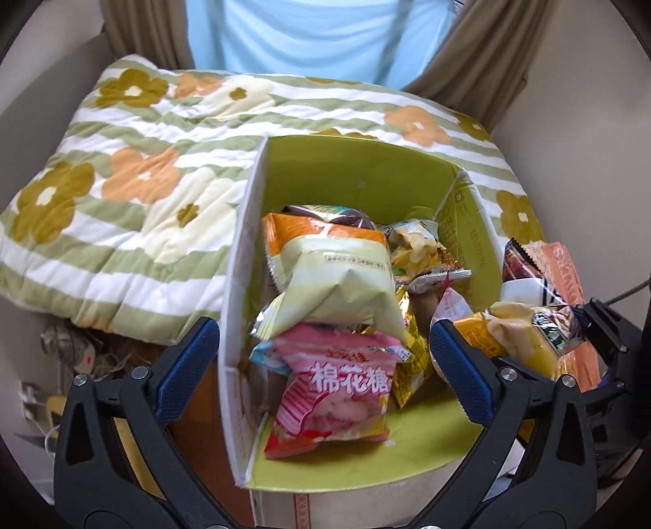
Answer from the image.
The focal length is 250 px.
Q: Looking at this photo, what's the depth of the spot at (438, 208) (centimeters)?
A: approx. 32.3 centimeters
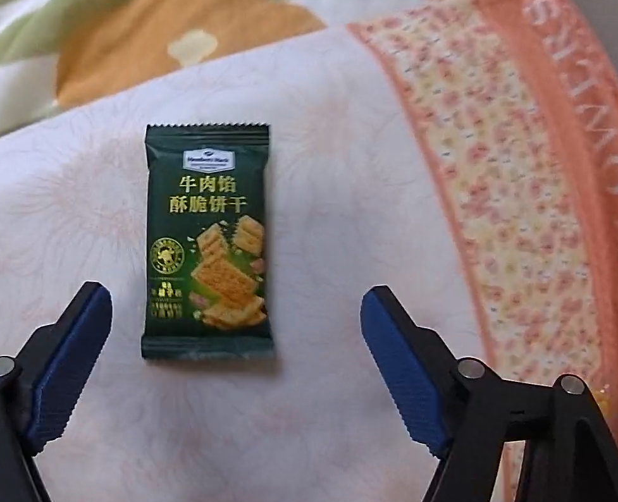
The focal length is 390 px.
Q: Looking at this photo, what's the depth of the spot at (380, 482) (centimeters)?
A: approx. 16.7 centimeters
